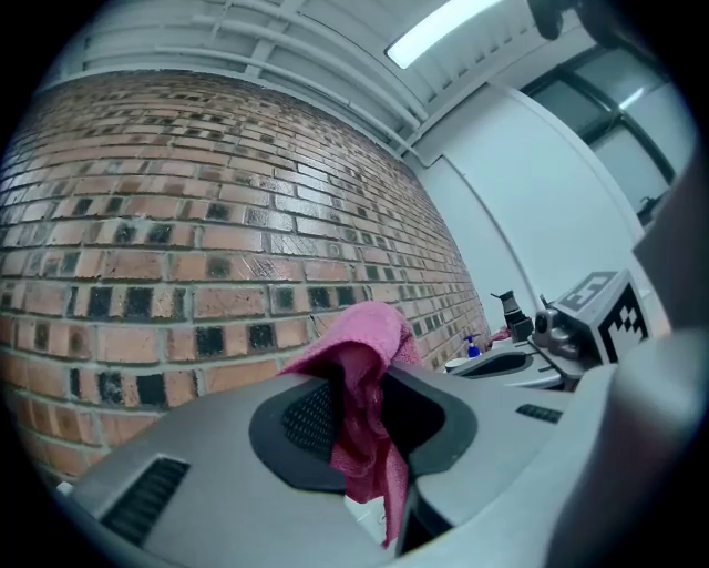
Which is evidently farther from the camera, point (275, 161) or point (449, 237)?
point (449, 237)

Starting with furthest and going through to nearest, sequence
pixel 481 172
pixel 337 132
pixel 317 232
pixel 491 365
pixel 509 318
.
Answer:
pixel 481 172
pixel 337 132
pixel 509 318
pixel 317 232
pixel 491 365

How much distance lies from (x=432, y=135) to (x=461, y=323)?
1923 mm

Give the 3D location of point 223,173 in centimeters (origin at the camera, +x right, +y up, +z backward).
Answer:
(-31.0, 25.4, -28.6)

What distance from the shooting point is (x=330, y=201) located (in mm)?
481

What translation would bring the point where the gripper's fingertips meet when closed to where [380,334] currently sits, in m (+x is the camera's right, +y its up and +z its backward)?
(0.006, 0.023, 0.014)

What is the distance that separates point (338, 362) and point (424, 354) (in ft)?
1.59

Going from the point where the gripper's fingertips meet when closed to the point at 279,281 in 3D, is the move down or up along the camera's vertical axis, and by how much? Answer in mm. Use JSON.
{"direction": "up", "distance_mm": 56}

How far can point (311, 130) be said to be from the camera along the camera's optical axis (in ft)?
2.04

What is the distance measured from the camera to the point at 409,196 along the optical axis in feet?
3.34

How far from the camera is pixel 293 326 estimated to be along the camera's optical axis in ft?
0.92

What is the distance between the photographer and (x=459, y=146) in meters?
1.19

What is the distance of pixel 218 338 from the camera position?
0.653 ft

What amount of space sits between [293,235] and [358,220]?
9.90 inches

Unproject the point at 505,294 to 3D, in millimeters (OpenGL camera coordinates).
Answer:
(733, -60, -659)

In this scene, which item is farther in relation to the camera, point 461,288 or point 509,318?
point 461,288

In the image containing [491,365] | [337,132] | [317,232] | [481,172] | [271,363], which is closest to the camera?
[491,365]

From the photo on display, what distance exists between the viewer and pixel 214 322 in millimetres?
203

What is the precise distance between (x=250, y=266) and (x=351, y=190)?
0.48m

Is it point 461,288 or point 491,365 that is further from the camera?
point 461,288

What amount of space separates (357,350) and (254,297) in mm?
243

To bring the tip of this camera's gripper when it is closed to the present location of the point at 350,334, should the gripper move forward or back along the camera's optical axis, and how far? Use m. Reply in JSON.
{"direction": "back", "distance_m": 0.020}

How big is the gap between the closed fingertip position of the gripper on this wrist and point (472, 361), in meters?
0.14

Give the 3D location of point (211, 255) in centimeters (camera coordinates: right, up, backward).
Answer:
(-24.7, 4.5, -23.0)

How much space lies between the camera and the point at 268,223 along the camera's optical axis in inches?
12.72

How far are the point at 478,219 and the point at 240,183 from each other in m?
1.57

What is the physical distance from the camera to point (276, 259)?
1.010 ft
